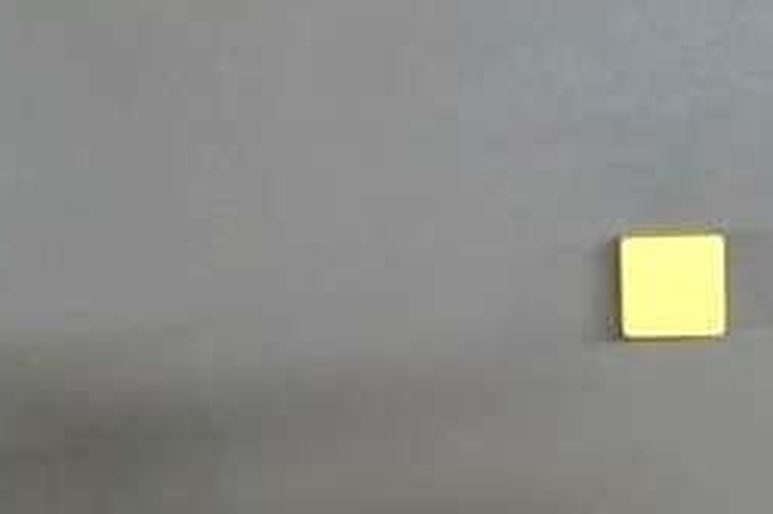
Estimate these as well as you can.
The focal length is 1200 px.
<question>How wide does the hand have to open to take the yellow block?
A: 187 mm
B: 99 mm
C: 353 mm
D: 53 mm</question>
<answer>D: 53 mm</answer>
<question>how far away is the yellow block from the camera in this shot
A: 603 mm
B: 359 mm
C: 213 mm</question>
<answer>A: 603 mm</answer>
